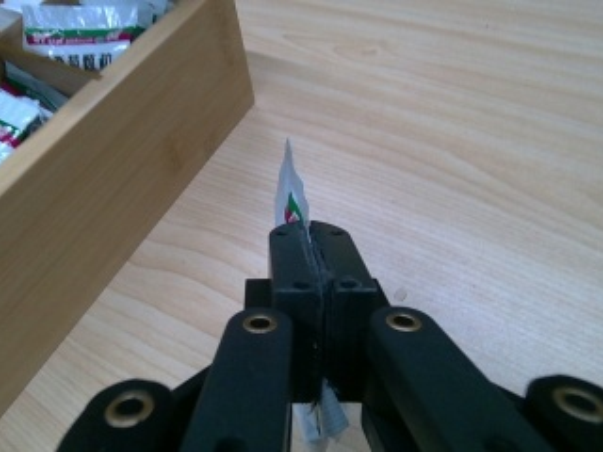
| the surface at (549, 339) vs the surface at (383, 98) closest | surface at (549, 339) |
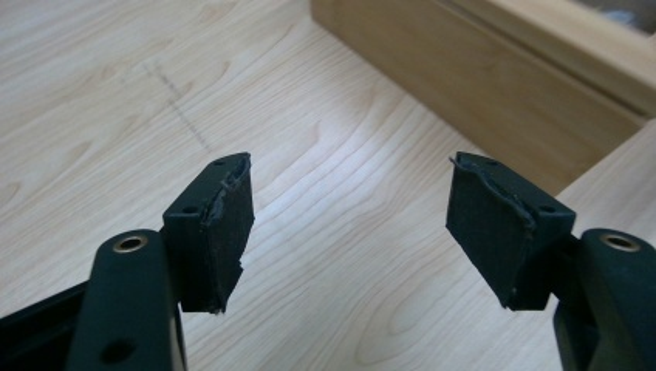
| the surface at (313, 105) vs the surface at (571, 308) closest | surface at (571, 308) |
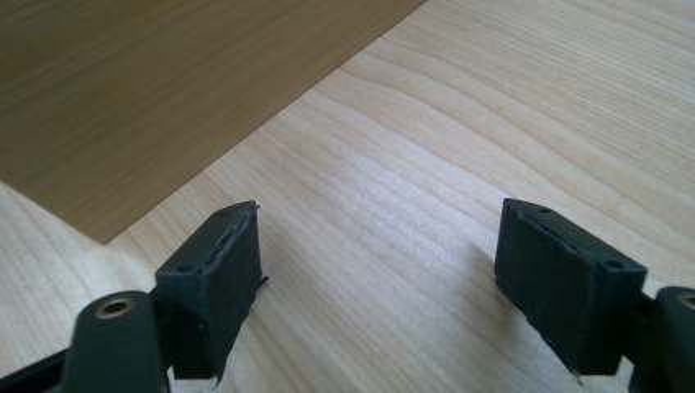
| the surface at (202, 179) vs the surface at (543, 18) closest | surface at (202, 179) |
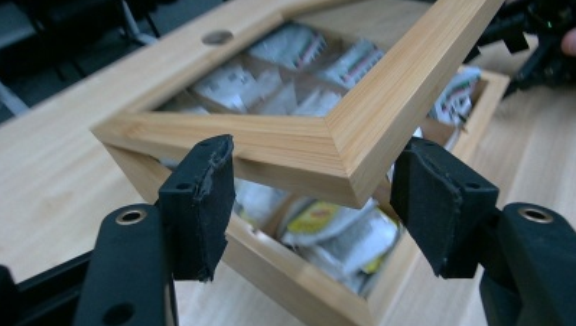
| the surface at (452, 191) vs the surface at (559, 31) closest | surface at (452, 191) |
